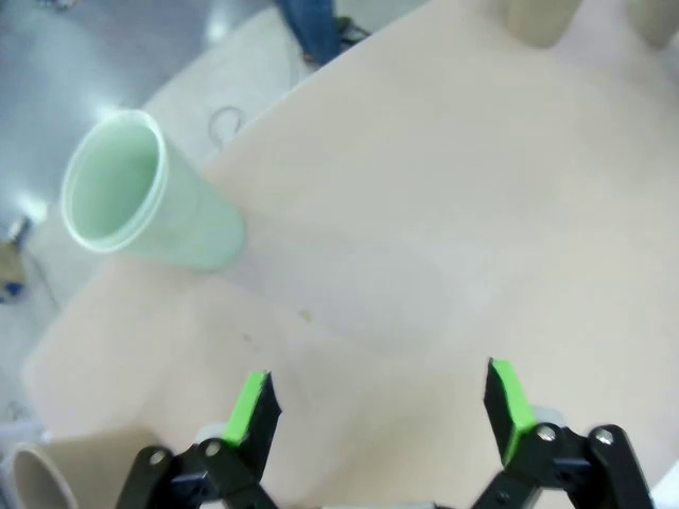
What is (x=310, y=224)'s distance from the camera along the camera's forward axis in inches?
13.49

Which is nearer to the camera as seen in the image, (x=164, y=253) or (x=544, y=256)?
(x=164, y=253)

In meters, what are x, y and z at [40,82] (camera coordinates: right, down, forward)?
(-1.887, -1.131, 1.691)

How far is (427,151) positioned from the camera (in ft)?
1.114

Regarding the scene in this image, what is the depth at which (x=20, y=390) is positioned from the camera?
1.223 meters

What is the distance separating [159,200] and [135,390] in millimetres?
247

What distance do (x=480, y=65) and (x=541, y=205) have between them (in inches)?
6.32

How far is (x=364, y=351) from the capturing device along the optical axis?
1.047ft

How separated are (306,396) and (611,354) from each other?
0.932ft

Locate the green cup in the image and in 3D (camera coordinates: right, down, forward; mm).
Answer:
(150, 203), at (-102, -32, 188)

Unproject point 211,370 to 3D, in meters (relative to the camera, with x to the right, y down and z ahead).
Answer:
(-0.119, 0.100, 0.332)

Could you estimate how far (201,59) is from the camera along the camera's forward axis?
148.4cm

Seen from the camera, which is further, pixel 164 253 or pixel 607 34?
pixel 607 34

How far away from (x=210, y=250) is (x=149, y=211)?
0.101m

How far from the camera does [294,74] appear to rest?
1.393m

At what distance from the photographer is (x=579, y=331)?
0.971ft

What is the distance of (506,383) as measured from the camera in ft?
0.358

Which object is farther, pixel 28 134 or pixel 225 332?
pixel 28 134
